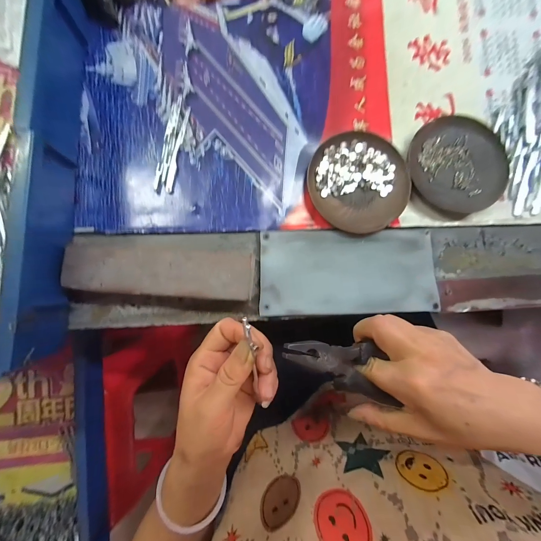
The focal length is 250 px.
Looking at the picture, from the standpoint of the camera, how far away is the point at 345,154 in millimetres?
287

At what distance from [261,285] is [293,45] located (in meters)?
0.297

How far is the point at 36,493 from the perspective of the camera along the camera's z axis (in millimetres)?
413

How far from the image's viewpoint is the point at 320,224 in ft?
0.942

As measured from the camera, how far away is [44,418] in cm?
41.8

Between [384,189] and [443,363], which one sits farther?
[384,189]

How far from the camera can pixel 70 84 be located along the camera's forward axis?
27.0 cm

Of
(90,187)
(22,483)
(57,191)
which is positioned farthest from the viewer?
(22,483)

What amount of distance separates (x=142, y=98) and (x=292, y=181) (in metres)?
0.203

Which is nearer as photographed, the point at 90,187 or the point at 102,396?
the point at 90,187

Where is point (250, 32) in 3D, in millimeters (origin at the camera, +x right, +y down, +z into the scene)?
(-25, -294, 307)

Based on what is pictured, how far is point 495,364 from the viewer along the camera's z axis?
34.28 inches

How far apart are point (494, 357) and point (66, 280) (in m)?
1.204

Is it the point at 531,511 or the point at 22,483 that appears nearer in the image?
the point at 531,511

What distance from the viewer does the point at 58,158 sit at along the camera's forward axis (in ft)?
0.789

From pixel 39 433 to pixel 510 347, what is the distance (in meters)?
1.290

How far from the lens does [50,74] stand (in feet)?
0.773

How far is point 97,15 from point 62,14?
6.0 cm

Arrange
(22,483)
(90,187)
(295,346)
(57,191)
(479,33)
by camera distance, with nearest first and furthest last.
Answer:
1. (295,346)
2. (57,191)
3. (90,187)
4. (479,33)
5. (22,483)

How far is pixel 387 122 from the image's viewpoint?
0.306 m

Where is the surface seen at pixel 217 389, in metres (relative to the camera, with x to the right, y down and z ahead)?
(-0.040, 0.090, 0.188)

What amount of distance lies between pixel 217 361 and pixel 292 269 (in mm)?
122

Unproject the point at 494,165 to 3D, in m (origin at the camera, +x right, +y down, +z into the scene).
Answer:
(0.264, -0.124, 0.292)
